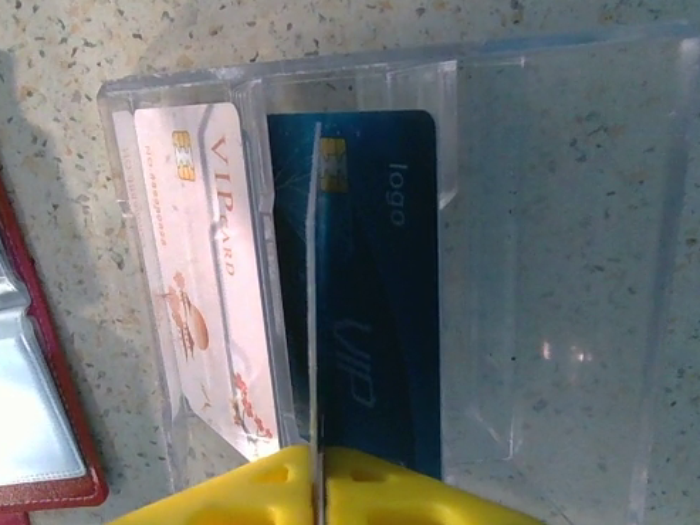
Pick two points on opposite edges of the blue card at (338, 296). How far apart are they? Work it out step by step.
Actual span ~ 3.2 cm
Endpoints: (283, 298), (438, 294)
Apparent span = sqrt((438 - 283)**2 + (298 - 294)**2) = 155 px
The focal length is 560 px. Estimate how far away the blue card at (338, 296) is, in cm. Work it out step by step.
Depth = focal length * actual span / apparent span = 560 * 3.2 / 155 = 11.6 cm
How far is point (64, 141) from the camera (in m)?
0.160
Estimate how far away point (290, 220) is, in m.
0.109
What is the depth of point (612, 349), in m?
0.158
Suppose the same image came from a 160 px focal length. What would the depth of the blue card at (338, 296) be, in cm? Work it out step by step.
Depth = focal length * actual span / apparent span = 160 * 3.2 / 155 = 3.3 cm
